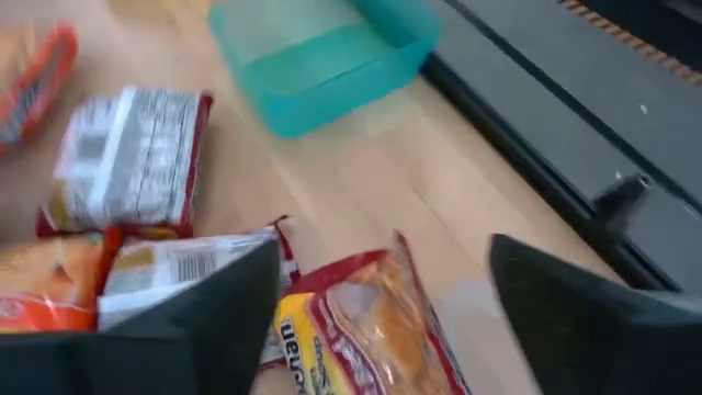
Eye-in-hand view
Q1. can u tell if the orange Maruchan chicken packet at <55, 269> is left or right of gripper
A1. Left.

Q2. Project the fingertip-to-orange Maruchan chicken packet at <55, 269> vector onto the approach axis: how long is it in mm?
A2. About 105 mm.

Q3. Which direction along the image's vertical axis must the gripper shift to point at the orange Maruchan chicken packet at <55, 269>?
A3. Down.

